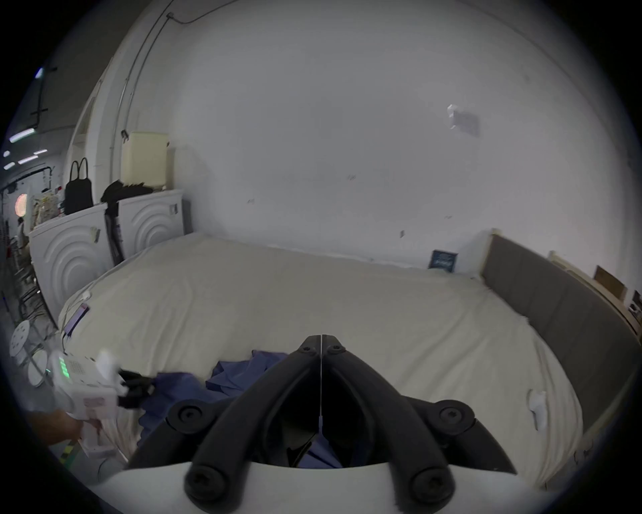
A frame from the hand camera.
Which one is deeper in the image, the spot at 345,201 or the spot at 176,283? spot at 345,201
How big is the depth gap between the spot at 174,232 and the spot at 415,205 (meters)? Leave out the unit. 0.164
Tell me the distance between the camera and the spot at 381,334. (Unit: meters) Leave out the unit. 0.500
